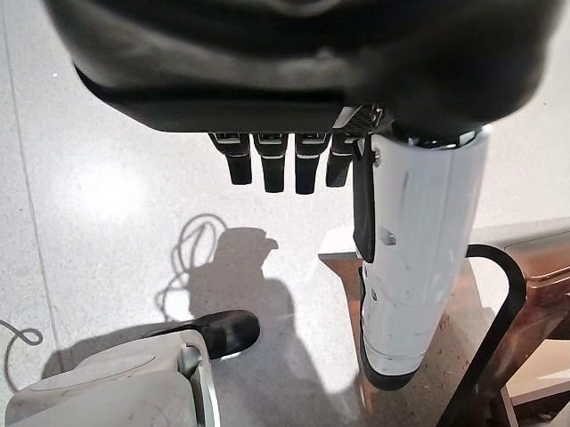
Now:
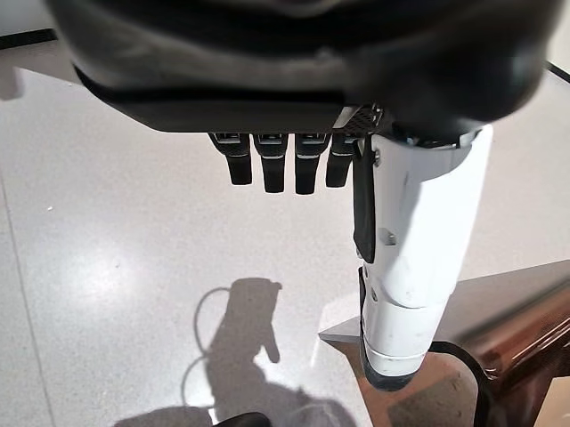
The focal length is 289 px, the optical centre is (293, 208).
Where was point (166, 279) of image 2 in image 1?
[172, 173]
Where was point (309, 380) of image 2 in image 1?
[301, 293]
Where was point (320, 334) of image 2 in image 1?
[319, 255]
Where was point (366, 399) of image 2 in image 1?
[353, 320]
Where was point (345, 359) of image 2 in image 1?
[339, 282]
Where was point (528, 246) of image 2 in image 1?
[547, 215]
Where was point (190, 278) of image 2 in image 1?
[197, 177]
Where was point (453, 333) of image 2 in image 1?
[484, 241]
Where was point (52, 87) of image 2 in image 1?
out of view
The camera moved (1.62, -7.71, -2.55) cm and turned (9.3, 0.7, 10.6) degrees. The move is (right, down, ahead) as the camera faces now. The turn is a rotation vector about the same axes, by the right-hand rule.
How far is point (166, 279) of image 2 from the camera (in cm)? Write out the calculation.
In image 1: (172, 173)
Lens distortion: small
Without the rotation = (172, 173) rotated by (-9.3, -0.7, -10.6) degrees = (168, 243)
Disparity in y = 243 - 279 = -36 px
Pixels from centre = 243 - 208 = 35 px
Depth = (focal length × move down - pixels from centre × move ahead) / disparity = (289 × (-7.71) - 35 × (-2.55)) / (-36) = (-2228.19 - (-89.25)) / (-36) = -2138.94 / (-36) = 59.4 cm
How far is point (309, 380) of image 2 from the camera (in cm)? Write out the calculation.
In image 1: (301, 293)
Lens distortion: small
Without the rotation = (301, 293) rotated by (-9.3, -0.7, -10.6) degrees = (319, 344)
Disparity in y = 344 - 380 = -36 px
Pixels from centre = 344 - 208 = 136 px
Depth = (focal length × move down - pixels from centre × move ahead) / disparity = (289 × (-7.71) - 136 × (-2.55)) / (-36) = (-2228.19 - (-346.8)) / (-36) = -1881.39 / (-36) = 52.3 cm
